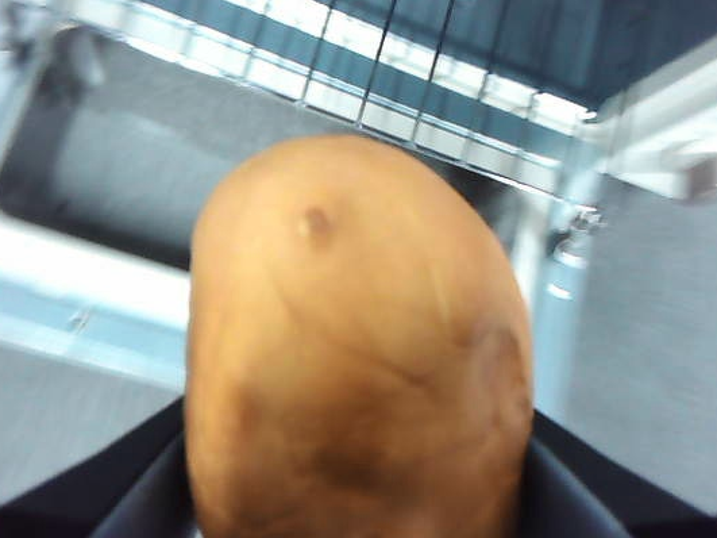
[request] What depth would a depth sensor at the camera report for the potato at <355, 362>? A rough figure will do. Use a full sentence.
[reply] In camera coordinates, the potato at <355, 362> has a depth of 8 cm.
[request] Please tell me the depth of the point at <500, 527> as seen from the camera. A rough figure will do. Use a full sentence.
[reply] The camera sees the point at <500, 527> at a depth of 9 cm.
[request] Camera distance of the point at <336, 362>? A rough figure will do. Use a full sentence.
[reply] Seen from the camera, the point at <336, 362> lies at a depth of 8 cm.
